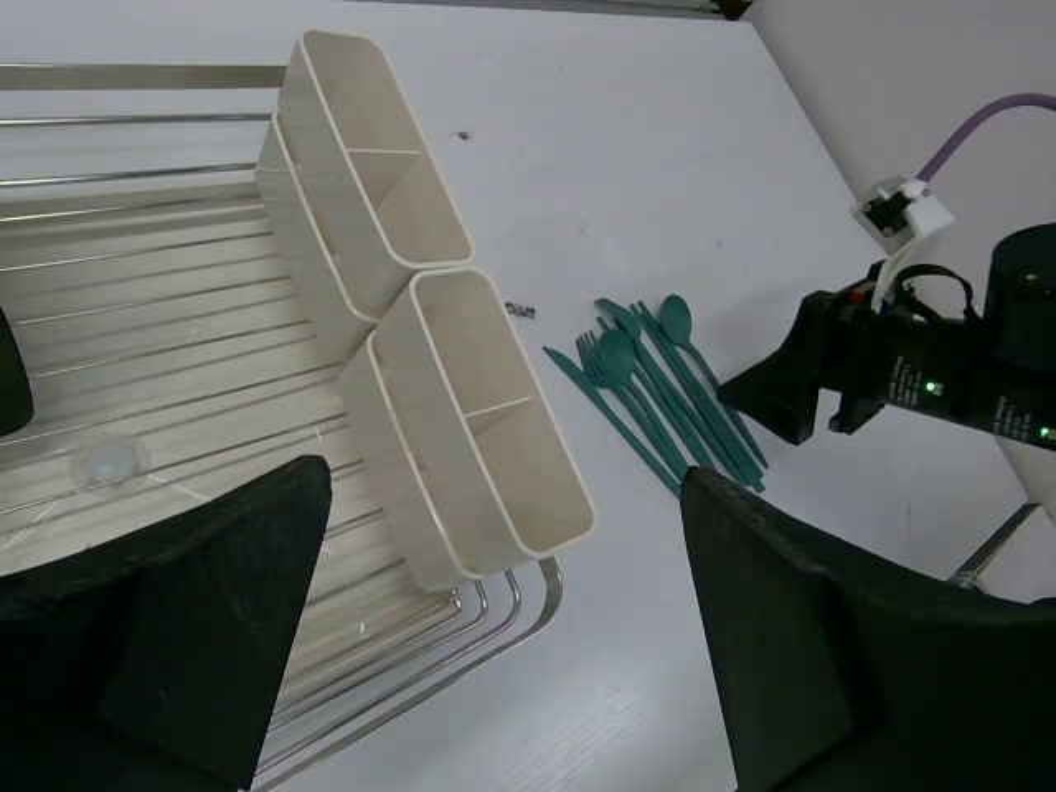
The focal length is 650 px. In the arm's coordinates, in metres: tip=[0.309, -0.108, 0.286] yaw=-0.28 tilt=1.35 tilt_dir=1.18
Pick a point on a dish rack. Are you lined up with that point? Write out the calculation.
Dish rack: at (182, 375)
Going straight down, the gripper lands at: (310, 613)
Offset right in the image ≈ -0.094 m
Offset up in the image ≈ 0.124 m
Image right, in the arm's axes = (cos(yaw), sin(yaw)) = (cos(-0.28), sin(-0.28)) = (0.961, -0.276)
Image up, in the arm's axes = (-sin(yaw), cos(yaw)) = (0.276, 0.961)
Move = offset right × image right + offset up × image up = -0.094 × (0.961, -0.276) + 0.124 × (0.276, 0.961) = (-0.056, 0.145) m
Goal = tip + move = (0.309, -0.108) + (-0.056, 0.145) = (0.253, 0.037) m
Length of the move = √((-0.056)² + 0.145²) = 0.155 m
Lined up (within 0.02 m)? 0.155 ≥ 0.02, so no
